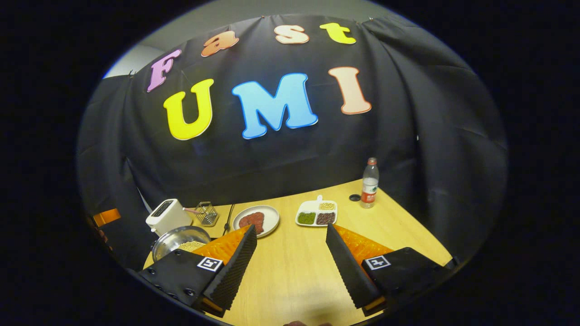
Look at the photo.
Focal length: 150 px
1. Which one is less deep in the scene, point 250,75 or point 279,261?
[a] point 250,75 [b] point 279,261
[b] point 279,261
2. Estimate the depth separation of point 325,88 relative to point 318,264.
[a] 14.3 cm [b] 26.3 cm
[b] 26.3 cm
3. quick q: point 353,206 under 100 cm from the cam?
[a] Yes [b] No
[a] Yes
4. How distant is point 315,231 from point 244,73?
[a] 146.1 cm [b] 82.9 cm [c] 47.0 cm
[b] 82.9 cm
5. What's the spatial distance between point 318,264 and point 325,88?
[a] 79.6 cm [b] 122.8 cm
[a] 79.6 cm
6. Checking: how far is point 315,231 from my camera right now?
[a] 82.4 cm [b] 46.7 cm
[b] 46.7 cm
7. So how far away from us is point 244,73 in this picture?
[a] 94.1 cm [b] 53.2 cm
[b] 53.2 cm
